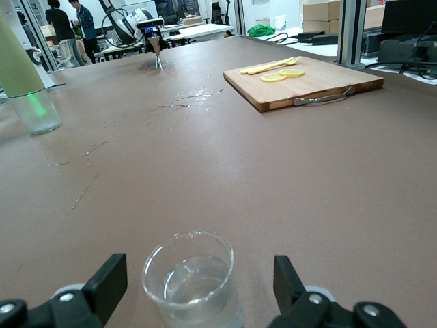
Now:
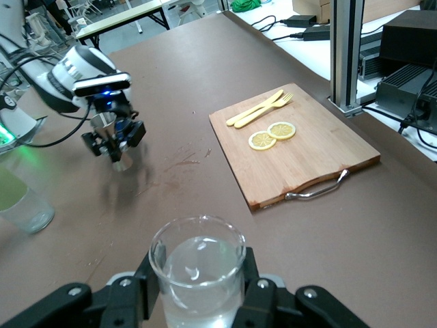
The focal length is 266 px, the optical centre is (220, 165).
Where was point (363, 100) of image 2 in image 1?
[366, 64]
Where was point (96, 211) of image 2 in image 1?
[104, 121]
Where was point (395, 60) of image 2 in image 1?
[395, 32]
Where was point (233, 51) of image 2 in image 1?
[248, 50]
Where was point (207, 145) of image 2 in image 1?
[219, 87]
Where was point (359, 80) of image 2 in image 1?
[363, 56]
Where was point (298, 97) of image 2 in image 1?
[307, 61]
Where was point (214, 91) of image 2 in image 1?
[229, 66]
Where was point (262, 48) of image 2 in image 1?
[274, 48]
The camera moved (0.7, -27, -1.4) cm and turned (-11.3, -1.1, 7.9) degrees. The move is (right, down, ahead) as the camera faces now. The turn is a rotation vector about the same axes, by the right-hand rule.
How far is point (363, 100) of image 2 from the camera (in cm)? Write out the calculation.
Match in image 1: (366, 64)
Lens distortion: small
With the camera's turn undone = (366, 64) rotated by (11.3, 1.1, -7.9) degrees = (369, -26)
Parallax in y = -26 - 100 = -126 px
Pixels from centre = -26 - 165 = -191 px
Depth = (focal length × move down - pixels from centre × move ahead) / parallax = (266 × (-27) - (-191) × (-1.4)) / (-126) = (-7182 - 267.4) / (-126) = -7449.4 / (-126) = 59.1 cm
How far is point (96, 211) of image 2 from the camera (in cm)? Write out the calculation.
Match in image 1: (104, 121)
Lens distortion: small
With the camera's turn undone = (104, 121) rotated by (11.3, 1.1, -7.9) degrees = (96, 82)
Parallax in y = 82 - 211 = -129 px
Pixels from centre = 82 - 165 = -83 px
Depth = (focal length × move down - pixels from centre × move ahead) / parallax = (266 × (-27) - (-83) × (-1.4)) / (-129) = (-7182 - 116.2) / (-129) = -7298.2 / (-129) = 56.6 cm
